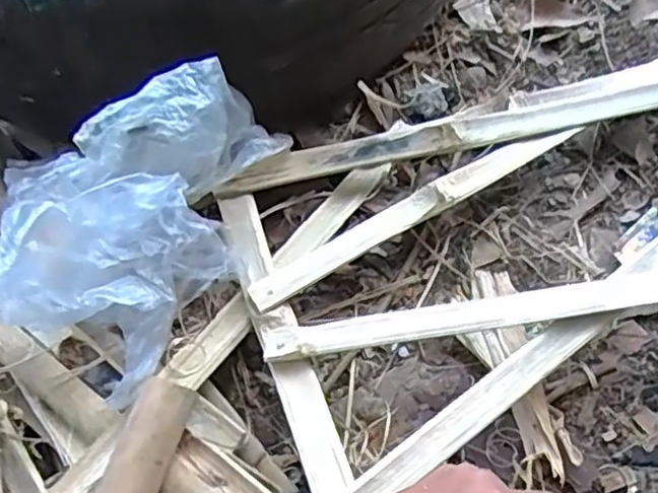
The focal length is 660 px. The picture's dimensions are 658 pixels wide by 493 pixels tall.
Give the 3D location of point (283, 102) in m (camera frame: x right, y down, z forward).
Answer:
(-0.039, -0.129, 0.630)

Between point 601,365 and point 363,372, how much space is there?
18.8cm

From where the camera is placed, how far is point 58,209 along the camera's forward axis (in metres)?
0.434

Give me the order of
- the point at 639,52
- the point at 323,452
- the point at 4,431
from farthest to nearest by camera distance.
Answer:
the point at 639,52, the point at 4,431, the point at 323,452

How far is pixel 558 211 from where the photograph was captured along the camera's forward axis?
0.573 metres

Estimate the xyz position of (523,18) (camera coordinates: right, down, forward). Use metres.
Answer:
(0.207, -0.240, 0.709)

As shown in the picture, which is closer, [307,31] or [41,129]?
[307,31]

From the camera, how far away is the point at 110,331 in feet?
1.867

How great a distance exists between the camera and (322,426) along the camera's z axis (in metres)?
0.459

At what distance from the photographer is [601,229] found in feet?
1.826

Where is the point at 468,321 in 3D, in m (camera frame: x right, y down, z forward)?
(0.101, 0.054, 0.470)

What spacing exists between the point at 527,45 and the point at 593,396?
1.265ft

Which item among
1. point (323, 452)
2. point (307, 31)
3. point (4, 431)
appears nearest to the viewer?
point (323, 452)

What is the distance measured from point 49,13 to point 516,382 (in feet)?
1.408

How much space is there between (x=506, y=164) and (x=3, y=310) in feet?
1.291

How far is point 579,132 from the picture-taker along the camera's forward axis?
0.589 m

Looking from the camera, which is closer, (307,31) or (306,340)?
(306,340)

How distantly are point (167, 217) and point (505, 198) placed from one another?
28.9 centimetres

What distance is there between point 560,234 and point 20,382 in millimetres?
446

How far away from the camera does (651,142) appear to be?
59.8cm

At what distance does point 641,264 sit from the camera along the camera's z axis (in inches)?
18.50

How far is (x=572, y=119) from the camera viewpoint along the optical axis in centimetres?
57.6

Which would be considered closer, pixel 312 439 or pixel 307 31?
pixel 312 439
